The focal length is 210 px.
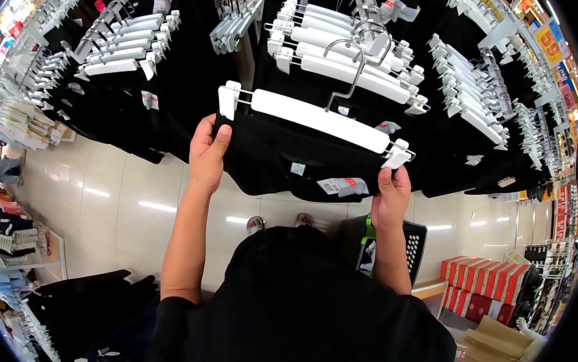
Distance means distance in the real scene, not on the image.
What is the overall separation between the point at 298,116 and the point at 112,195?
1.74m

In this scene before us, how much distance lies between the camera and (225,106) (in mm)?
281

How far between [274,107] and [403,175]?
9.06 inches

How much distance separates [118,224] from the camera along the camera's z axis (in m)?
1.26

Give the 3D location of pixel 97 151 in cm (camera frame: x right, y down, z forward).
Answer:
(-153.5, -20.7, 113.3)

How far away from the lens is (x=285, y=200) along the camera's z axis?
4.510ft

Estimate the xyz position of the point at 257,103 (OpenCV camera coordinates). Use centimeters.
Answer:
(-4.2, -10.6, 26.8)

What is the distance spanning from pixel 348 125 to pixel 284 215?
1.14m

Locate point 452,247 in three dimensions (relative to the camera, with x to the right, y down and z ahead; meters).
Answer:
(1.696, 0.707, 1.575)

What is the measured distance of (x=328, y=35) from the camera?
0.32 metres

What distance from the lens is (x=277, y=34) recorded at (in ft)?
0.98

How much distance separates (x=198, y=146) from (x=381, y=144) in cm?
27.0

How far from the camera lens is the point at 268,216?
1.37 m

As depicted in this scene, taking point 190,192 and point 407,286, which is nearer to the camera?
point 190,192

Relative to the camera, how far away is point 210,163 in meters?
0.29

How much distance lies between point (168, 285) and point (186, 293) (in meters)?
0.04

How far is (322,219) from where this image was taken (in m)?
1.35

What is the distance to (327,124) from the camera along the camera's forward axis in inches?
10.71

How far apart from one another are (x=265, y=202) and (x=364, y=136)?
3.791ft

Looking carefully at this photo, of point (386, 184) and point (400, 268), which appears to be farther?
point (400, 268)

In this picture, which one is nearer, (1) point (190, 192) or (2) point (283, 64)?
(1) point (190, 192)
